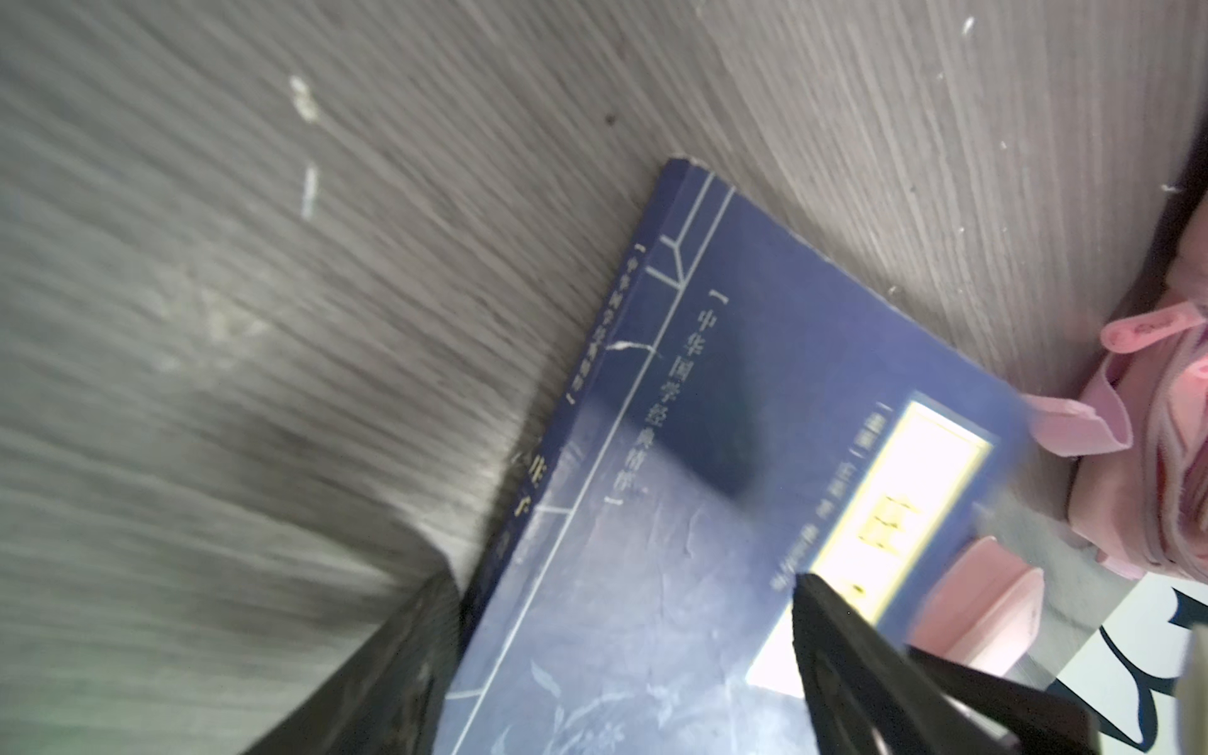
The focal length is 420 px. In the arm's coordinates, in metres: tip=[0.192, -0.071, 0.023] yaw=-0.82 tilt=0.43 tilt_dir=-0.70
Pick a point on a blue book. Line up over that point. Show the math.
Blue book: at (774, 436)
Where the gripper would land: (613, 606)
Gap right in the image: about 0.035 m
Gap up in the image: about 0.034 m
Image right, in the arm's axes = (cos(yaw), sin(yaw)) = (cos(-0.82), sin(-0.82)) = (0.682, -0.731)
Image up, in the arm's axes = (-sin(yaw), cos(yaw)) = (0.731, 0.682)
Move = gap right * image right + gap up * image up = 0.035 * (0.682, -0.731) + 0.034 * (0.731, 0.682) = (0.049, -0.002) m
Target = tip + move = (0.192, -0.071) + (0.049, -0.002) = (0.241, -0.073) m
Distance to move = sqrt(0.049^2 + (-0.002)^2) = 0.049 m
Lined up before the move (within 0.02 m)? 0.049 >= 0.02, so no
